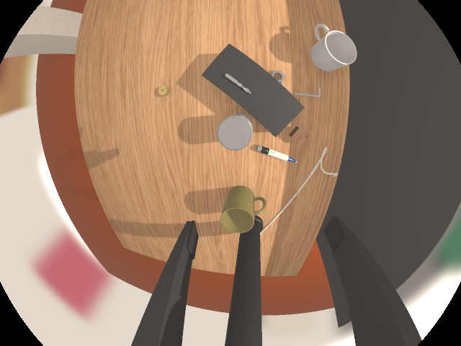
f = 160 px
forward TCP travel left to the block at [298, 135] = 30.6 cm
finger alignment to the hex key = 18.1 cm to the right; 8.0 cm up
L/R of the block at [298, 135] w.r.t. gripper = Right
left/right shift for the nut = 9.7 cm to the right
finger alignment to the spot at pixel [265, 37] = 6.3 cm to the right; 23.4 cm up
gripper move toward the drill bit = 1.1 cm to the left; 9.2 cm up; 28.8 cm forward
